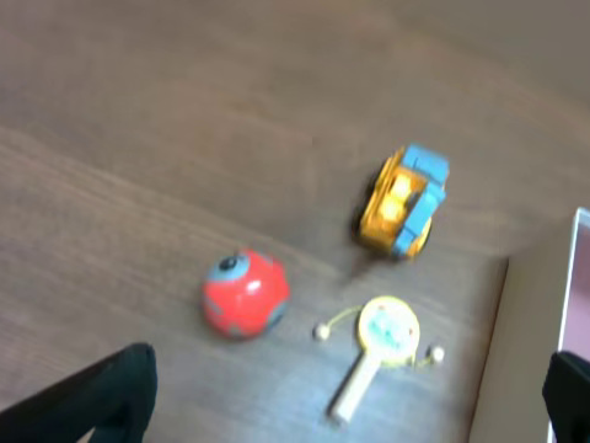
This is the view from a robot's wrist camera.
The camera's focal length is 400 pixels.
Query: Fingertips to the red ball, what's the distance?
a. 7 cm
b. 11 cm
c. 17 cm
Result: c.
